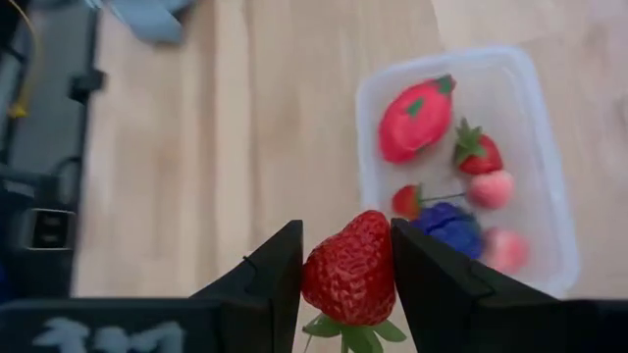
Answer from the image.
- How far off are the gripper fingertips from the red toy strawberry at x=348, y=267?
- It's 2.3 centimeters.
